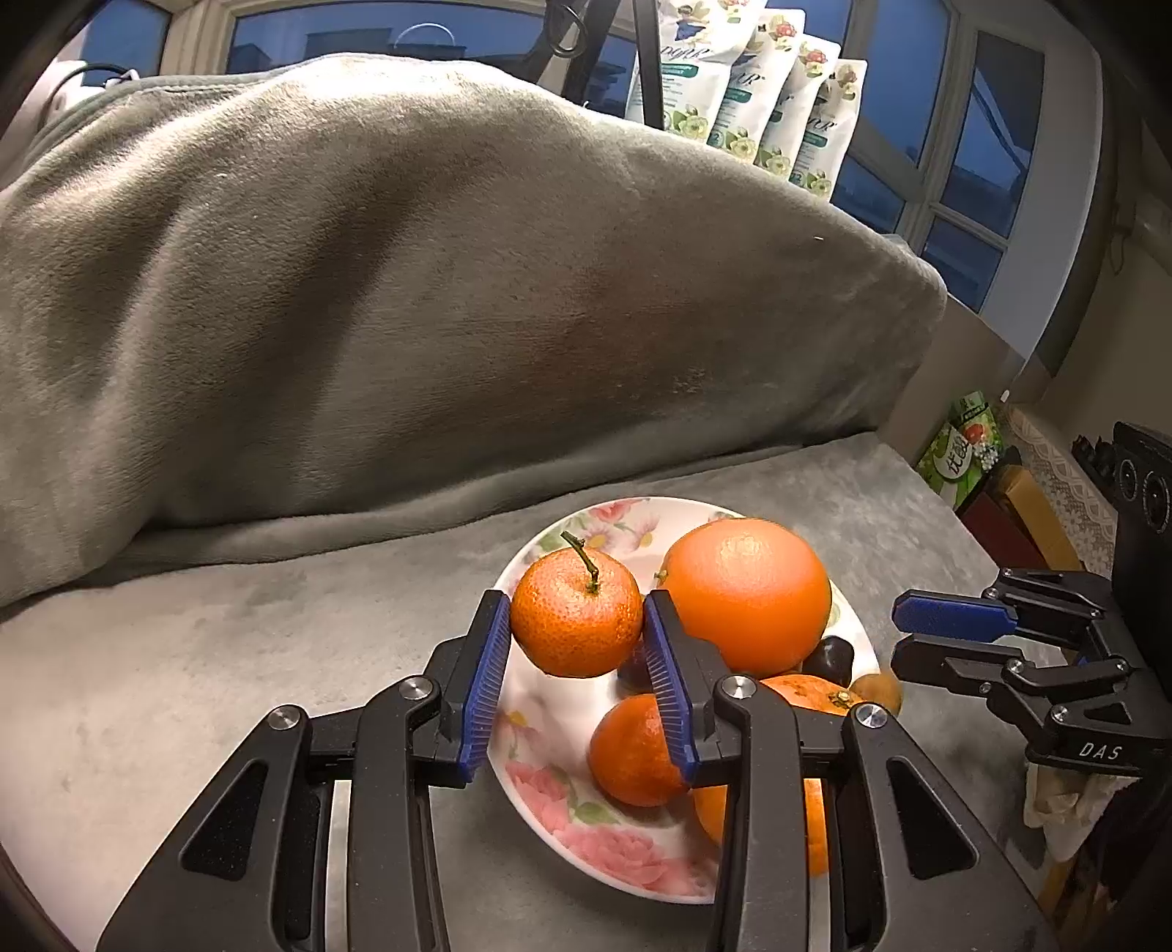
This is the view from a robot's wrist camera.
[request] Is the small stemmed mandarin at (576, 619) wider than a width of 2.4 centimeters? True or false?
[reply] true
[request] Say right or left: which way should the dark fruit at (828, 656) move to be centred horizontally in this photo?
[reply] left
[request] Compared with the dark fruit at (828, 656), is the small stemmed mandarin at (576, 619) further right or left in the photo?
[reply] left
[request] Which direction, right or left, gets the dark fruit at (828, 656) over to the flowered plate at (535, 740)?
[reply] left
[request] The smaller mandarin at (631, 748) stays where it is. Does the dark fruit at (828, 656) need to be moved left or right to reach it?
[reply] left
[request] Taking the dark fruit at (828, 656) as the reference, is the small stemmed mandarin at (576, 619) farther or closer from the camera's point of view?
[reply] closer
